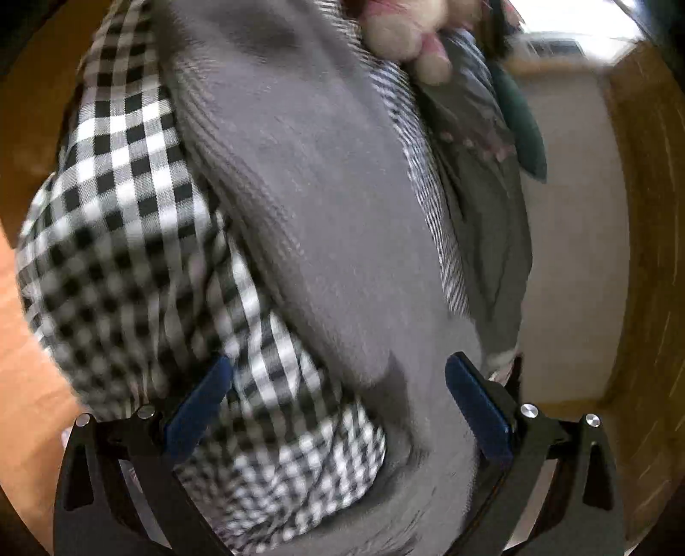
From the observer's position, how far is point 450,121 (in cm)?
37.1

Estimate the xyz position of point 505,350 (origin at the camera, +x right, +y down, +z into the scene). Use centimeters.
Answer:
(43.7, 17.5, 58.2)

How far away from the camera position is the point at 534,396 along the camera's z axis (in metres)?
1.238

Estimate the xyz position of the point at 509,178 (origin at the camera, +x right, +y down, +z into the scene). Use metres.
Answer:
(0.368, -0.230, 0.453)

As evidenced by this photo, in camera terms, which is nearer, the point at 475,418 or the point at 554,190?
the point at 475,418

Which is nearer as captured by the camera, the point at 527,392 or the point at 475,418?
the point at 475,418

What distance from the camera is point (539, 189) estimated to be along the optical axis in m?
0.901

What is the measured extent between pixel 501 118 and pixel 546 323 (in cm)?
114.0

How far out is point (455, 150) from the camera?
391mm

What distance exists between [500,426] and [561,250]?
1.343 metres

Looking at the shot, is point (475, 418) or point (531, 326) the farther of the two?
point (531, 326)

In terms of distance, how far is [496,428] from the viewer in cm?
6.8

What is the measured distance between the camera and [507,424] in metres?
0.063

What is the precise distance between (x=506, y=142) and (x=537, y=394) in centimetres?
156.5

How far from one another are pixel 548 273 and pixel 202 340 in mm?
1408

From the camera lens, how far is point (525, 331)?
1155 millimetres

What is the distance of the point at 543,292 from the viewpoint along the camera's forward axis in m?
1.043
